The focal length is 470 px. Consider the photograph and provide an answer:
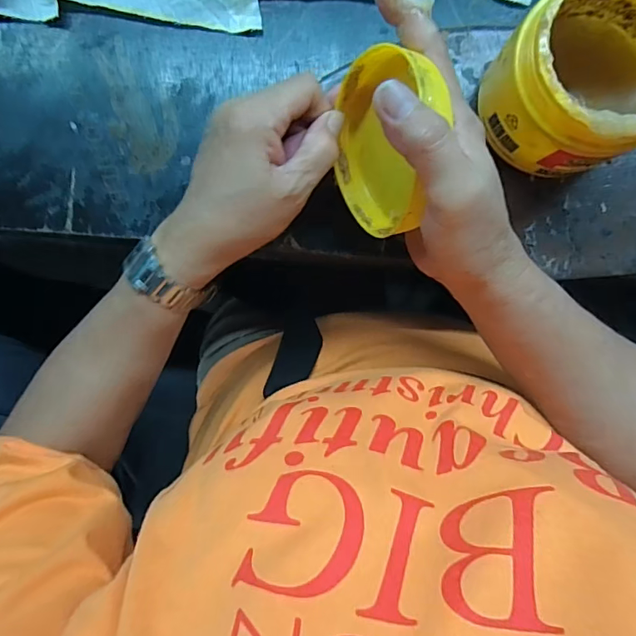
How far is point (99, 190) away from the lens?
1.136ft

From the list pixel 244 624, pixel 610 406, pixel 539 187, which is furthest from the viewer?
pixel 539 187

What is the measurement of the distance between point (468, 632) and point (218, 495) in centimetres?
11.1

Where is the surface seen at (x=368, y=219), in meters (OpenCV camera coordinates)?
(0.030, -0.062, 0.289)

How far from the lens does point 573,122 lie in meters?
0.240

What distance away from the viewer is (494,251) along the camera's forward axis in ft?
0.768

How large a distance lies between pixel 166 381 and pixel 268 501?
354 mm

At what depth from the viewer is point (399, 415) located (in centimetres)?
27.3

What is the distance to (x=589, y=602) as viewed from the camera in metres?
0.183

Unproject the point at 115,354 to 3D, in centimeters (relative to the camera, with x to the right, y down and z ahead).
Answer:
(-12.2, 2.1, 27.8)

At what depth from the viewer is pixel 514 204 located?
0.326 metres

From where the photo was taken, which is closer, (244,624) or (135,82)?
(244,624)

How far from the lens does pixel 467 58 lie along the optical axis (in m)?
0.319

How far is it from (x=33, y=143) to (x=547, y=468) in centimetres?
40.0

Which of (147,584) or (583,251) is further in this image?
(583,251)

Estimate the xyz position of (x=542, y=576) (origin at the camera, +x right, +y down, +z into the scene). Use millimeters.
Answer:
(82, 95, 193)

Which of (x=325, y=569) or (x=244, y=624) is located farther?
(x=325, y=569)

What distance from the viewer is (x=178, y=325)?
305 millimetres

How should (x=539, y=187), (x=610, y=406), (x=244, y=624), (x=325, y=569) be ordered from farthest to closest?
(x=539, y=187)
(x=610, y=406)
(x=325, y=569)
(x=244, y=624)

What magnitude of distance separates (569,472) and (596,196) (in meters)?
0.191

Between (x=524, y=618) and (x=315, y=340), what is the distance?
0.741ft

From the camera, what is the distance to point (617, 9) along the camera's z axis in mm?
273

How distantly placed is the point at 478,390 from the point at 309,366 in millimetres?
125
